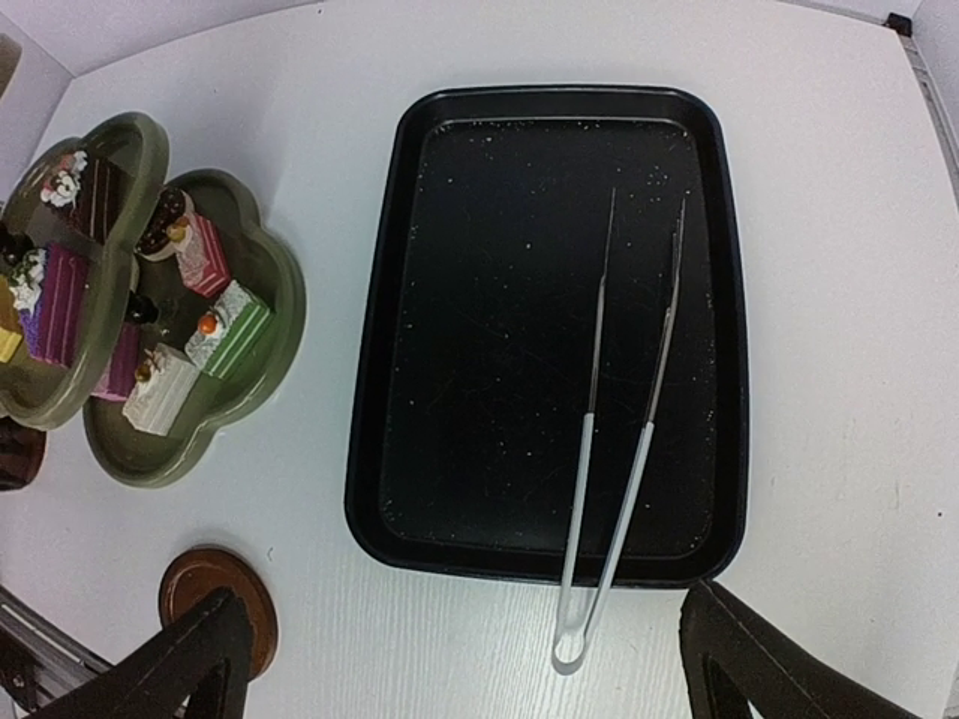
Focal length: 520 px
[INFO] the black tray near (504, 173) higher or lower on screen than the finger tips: Higher
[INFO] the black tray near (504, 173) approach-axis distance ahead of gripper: 12.8 in
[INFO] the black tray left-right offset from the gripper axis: Right by 1.2 in
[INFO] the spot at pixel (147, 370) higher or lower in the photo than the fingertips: Higher
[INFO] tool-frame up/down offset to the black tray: Up by 2.0 in
